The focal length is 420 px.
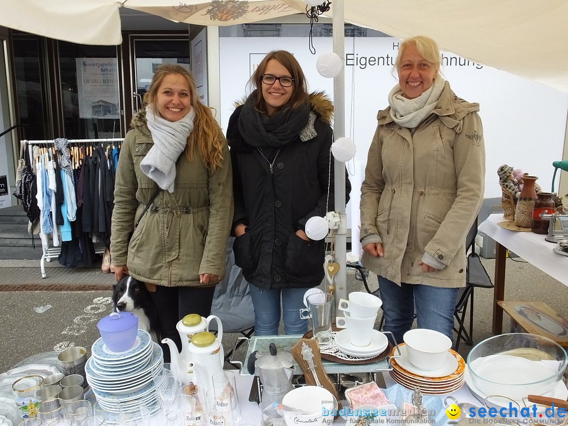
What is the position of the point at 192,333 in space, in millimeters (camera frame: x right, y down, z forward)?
(-295, 390, 1365)

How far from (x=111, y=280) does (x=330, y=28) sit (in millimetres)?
4020

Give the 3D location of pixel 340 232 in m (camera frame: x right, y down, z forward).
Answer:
(0.21, 0.07, 1.60)

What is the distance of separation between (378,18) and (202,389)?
224 centimetres

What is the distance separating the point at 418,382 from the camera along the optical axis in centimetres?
130

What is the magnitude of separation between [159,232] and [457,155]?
4.37 ft

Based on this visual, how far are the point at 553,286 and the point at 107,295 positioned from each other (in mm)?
4642

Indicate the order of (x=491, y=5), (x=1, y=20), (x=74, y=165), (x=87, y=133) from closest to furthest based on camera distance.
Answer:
(x=1, y=20) → (x=491, y=5) → (x=74, y=165) → (x=87, y=133)

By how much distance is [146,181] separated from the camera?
6.33 feet

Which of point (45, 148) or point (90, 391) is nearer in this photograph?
point (90, 391)

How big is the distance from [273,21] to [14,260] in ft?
14.5

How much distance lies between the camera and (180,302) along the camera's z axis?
2.03 m

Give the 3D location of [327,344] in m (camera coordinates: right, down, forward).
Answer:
(0.14, 0.43, 1.37)

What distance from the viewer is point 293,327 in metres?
2.04

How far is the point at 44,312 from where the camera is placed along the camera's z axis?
391 cm

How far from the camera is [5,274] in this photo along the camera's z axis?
16.1ft

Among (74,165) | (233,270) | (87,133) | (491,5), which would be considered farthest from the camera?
(87,133)

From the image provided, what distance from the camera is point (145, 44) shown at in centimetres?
696

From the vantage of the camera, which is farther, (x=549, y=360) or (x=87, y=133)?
(x=87, y=133)

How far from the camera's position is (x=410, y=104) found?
1736 mm

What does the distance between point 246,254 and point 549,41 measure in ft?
6.74

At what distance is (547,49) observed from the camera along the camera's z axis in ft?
8.02

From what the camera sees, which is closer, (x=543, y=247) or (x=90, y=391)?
(x=90, y=391)
